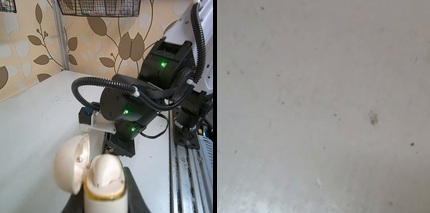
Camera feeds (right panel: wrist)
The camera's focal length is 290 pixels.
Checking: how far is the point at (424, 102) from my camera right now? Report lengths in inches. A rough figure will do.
4in
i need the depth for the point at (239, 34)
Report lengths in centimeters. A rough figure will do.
11cm
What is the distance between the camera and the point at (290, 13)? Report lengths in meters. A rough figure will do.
0.11m
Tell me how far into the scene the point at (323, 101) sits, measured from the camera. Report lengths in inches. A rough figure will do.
4in
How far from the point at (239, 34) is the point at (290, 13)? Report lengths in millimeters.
19mm
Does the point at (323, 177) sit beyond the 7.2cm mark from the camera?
yes
